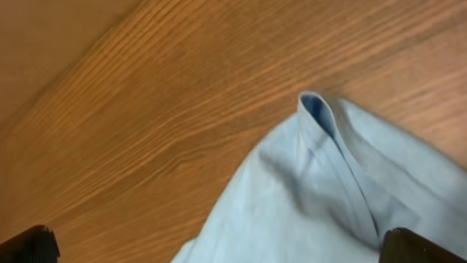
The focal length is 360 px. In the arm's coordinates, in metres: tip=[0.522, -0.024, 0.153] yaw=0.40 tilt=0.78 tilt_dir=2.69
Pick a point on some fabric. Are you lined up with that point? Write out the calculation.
Fabric: pixel (339, 181)
Where the gripper would land if lowered vertically: (354, 197)
Gap right in the picture ≈ -0.009 m
Gap up in the picture ≈ 0.010 m
Picture right, in the arm's axes = (cos(yaw), sin(yaw)) = (cos(0.40), sin(0.40)) = (0.921, 0.389)
Picture up, in the arm's axes = (-sin(yaw), cos(yaw)) = (-0.389, 0.921)
Move = gap right · picture right + gap up · picture up = -0.009 · (0.921, 0.389) + 0.010 · (-0.389, 0.921) = (-0.012, 0.006) m
New position = tip + move = (0.522, -0.024) + (-0.012, 0.006) = (0.510, -0.018) m
Length of the move = √((-0.012)² + 0.006²) = 0.013 m
Lined up (within 0.02 m)? 0.013 < 0.02, so yes
